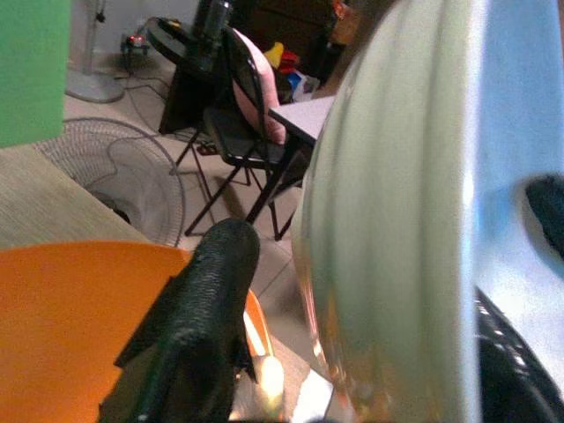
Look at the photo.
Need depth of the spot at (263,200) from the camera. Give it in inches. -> Roughly 32.2 in.
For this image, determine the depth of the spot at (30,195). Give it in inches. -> Roughly 11.9 in.
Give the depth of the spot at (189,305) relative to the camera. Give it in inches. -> Roughly 2.6 in.
